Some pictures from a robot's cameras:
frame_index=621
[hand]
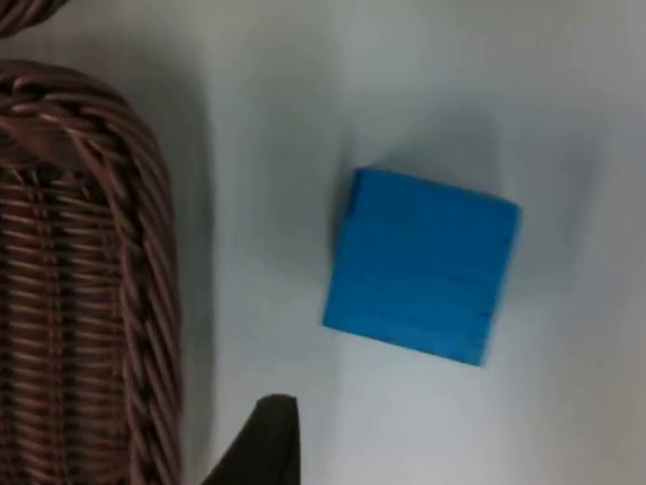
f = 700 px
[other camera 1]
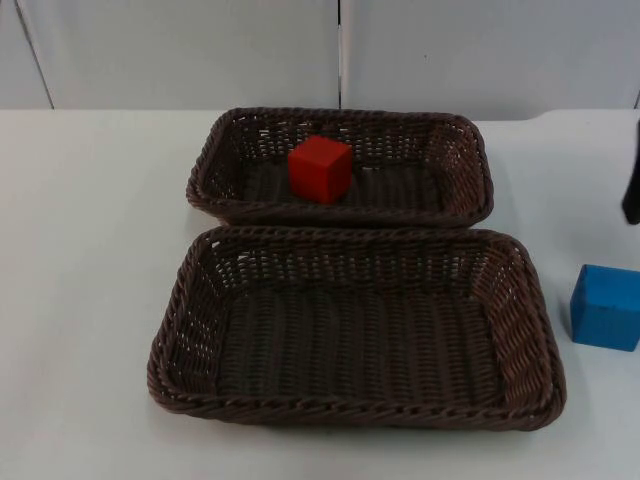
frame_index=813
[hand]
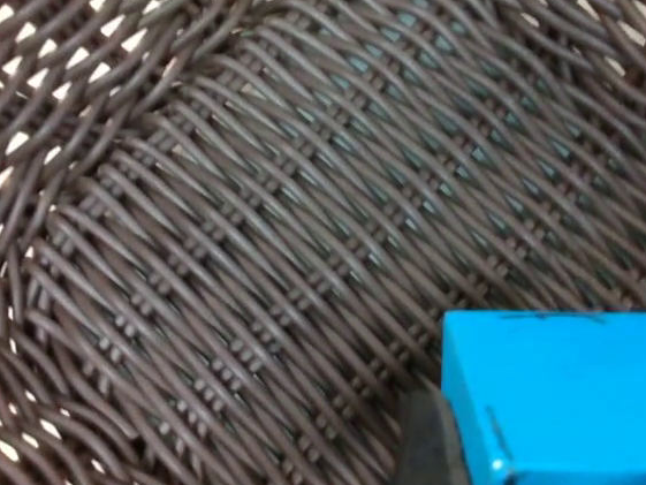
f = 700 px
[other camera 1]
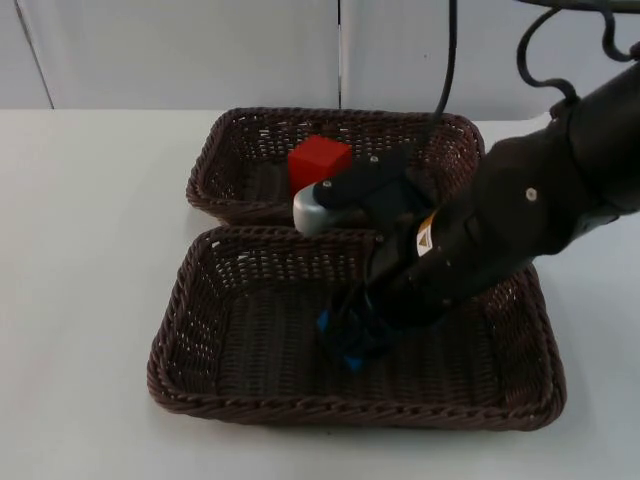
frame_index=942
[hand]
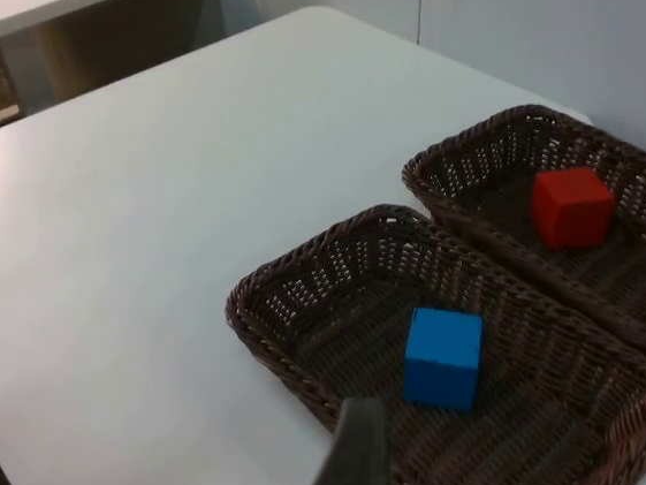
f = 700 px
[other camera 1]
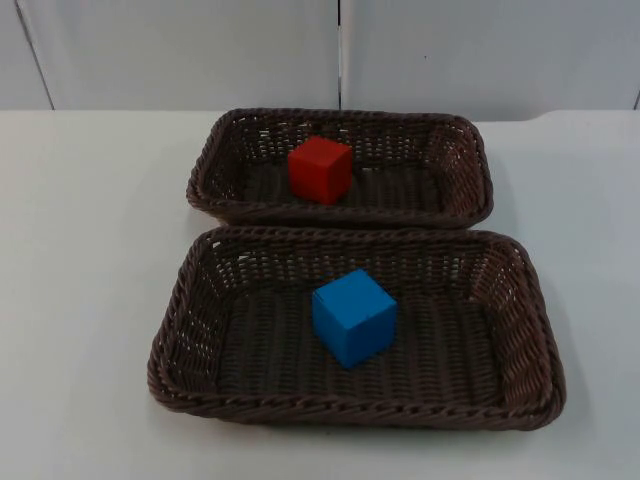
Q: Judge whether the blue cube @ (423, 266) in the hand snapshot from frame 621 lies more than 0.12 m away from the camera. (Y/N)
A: Y
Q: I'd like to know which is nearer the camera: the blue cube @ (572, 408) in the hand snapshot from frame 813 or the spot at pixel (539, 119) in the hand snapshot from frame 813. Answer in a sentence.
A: Of the spot at pixel (539, 119) in the hand snapshot from frame 813 and the blue cube @ (572, 408) in the hand snapshot from frame 813, the one nearer the lens is the blue cube @ (572, 408) in the hand snapshot from frame 813.
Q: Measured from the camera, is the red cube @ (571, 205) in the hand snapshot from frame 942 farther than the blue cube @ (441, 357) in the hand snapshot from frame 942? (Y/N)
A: Y
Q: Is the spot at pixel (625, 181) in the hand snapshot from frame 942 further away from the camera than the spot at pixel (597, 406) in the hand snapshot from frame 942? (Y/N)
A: Y
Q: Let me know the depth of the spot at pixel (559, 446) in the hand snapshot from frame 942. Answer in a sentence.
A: Relative to the camera, the spot at pixel (559, 446) in the hand snapshot from frame 942 sits at a depth of 0.481 m.
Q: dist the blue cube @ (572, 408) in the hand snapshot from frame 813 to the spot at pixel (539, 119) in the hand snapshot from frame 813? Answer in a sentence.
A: The distance separating the blue cube @ (572, 408) in the hand snapshot from frame 813 and the spot at pixel (539, 119) in the hand snapshot from frame 813 is roughly 0.088 m.
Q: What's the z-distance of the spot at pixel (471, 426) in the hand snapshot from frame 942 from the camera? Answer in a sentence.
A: The spot at pixel (471, 426) in the hand snapshot from frame 942 appears at a camera distance of 0.498 m.
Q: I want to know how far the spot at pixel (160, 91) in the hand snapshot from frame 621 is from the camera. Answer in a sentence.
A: Looking through the camera, the spot at pixel (160, 91) in the hand snapshot from frame 621 is about 0.266 m away.
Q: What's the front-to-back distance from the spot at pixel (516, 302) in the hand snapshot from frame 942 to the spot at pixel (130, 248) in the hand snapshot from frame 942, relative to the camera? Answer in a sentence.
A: Along the viewing axis, the spot at pixel (130, 248) in the hand snapshot from frame 942 lies beyond the spot at pixel (516, 302) in the hand snapshot from frame 942 by 0.156 m.
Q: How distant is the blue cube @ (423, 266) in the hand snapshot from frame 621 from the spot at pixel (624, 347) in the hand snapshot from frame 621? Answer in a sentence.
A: Taking depth into account, the spot at pixel (624, 347) in the hand snapshot from frame 621 and the blue cube @ (423, 266) in the hand snapshot from frame 621 are 0.094 m apart.
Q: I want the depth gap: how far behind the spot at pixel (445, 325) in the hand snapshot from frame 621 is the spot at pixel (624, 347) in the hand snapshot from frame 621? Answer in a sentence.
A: The distance from the camera to the spot at pixel (624, 347) in the hand snapshot from frame 621 minus the distance to the spot at pixel (445, 325) in the hand snapshot from frame 621 comes out to 0.042 m.
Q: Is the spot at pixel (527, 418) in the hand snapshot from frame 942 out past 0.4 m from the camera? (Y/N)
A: Y
